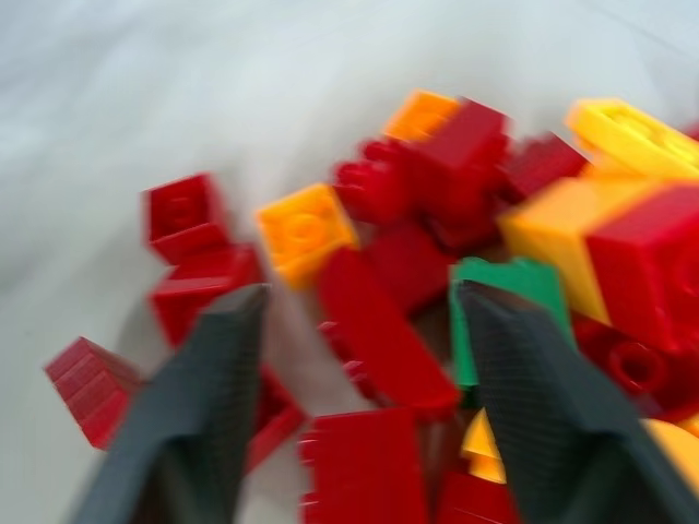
range to the surface at <360, 401> (millimetres): 145
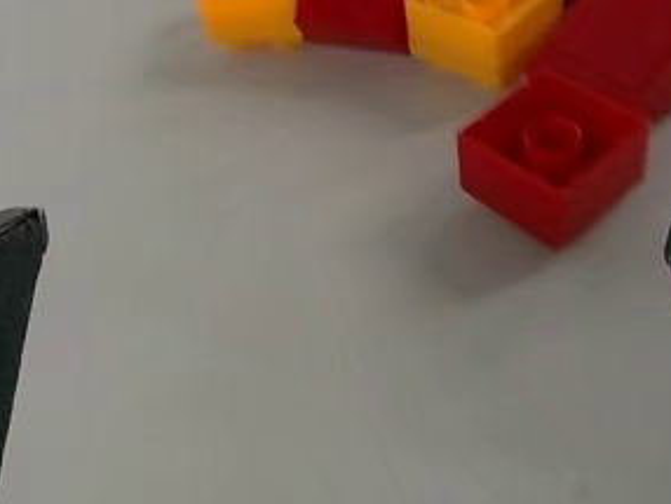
range to the surface at <289, 24> (millimetres): 272
